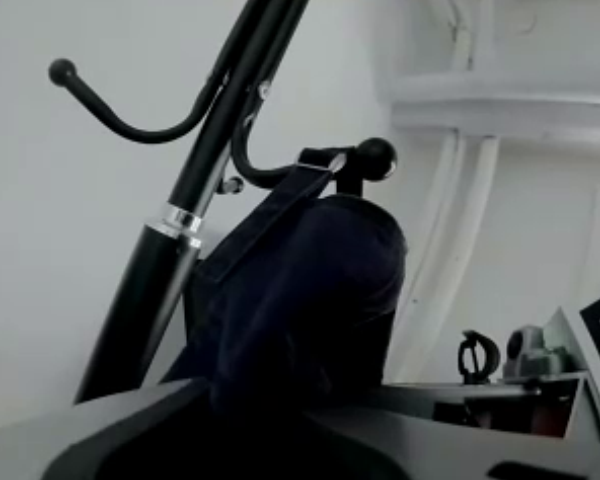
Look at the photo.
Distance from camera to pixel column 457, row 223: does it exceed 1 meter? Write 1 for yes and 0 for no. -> 1
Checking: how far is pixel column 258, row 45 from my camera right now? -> 0.217 meters, roughly.
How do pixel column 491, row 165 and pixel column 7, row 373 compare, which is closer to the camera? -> Pixel column 7, row 373.
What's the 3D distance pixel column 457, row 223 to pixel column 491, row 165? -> Estimated: 0.345 meters.
